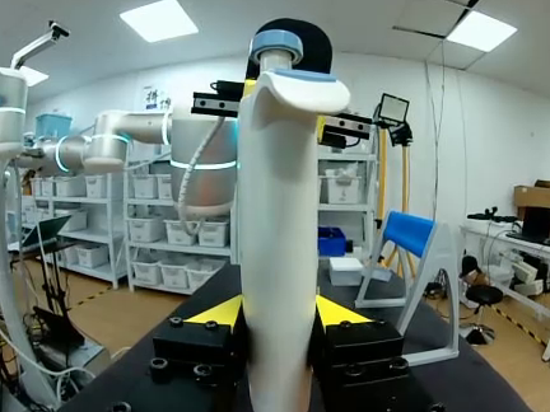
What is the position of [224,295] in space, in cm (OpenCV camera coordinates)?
(-15.0, 26.6, 75.9)

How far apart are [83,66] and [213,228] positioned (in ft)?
9.098

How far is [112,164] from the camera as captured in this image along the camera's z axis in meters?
0.698

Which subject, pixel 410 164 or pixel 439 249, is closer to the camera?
pixel 439 249

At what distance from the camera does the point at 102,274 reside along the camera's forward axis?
250.5 cm

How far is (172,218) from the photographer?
2813 mm

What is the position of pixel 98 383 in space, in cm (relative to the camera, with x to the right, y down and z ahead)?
(-29.2, 29.4, 29.7)

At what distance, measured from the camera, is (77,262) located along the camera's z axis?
8.628 ft

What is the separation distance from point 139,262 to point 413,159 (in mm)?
2985

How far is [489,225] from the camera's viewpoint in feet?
5.917

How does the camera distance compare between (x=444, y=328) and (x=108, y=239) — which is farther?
(x=108, y=239)

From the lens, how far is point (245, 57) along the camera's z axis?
270.7 centimetres

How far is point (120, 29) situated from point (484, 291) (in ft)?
12.847

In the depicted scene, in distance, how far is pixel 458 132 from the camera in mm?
2483

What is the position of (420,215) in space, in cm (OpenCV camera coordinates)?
(154.9, 10.6, 256.5)

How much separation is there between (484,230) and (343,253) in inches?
53.14

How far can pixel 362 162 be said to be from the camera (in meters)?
2.463

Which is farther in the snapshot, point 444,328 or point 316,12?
point 316,12

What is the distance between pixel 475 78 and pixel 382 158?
2099mm

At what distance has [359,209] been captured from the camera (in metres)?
2.153

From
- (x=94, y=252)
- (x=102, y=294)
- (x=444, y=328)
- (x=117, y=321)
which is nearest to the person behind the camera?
(x=444, y=328)

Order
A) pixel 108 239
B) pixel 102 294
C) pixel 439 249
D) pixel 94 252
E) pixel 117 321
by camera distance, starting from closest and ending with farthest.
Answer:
pixel 439 249
pixel 117 321
pixel 102 294
pixel 108 239
pixel 94 252

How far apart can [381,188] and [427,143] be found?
1096mm
